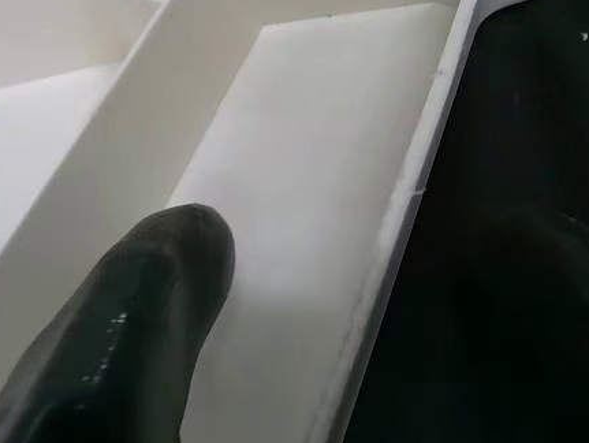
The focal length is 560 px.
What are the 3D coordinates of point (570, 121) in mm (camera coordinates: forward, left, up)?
(126, -64, 23)

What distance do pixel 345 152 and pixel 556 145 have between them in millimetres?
48

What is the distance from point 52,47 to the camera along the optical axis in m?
0.157

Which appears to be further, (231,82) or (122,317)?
(231,82)

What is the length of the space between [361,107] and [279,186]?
30mm

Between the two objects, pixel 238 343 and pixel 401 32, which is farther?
pixel 401 32

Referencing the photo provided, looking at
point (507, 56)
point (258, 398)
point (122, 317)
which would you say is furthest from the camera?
point (507, 56)

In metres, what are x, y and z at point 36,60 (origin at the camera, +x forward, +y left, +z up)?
(0.159, 0.076, 0.047)

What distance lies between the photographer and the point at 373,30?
14.7 centimetres

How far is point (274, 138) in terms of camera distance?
0.446ft

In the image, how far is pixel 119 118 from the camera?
115 mm

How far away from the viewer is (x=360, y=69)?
0.144 m

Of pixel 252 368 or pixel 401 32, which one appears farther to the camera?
pixel 401 32

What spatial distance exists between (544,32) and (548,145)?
3.7 centimetres

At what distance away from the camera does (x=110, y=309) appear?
0.063 meters

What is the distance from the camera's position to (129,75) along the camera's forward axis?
11.7 cm

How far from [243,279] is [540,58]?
0.092 meters

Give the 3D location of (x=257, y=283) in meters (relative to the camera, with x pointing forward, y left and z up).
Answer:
(0.113, 0.008, -0.012)

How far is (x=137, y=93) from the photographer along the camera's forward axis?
0.119 metres

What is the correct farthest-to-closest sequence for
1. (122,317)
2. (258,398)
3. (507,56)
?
(507,56) > (258,398) > (122,317)

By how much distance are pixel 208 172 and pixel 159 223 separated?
49mm

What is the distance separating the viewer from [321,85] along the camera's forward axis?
0.471ft

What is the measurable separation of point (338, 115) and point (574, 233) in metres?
0.073
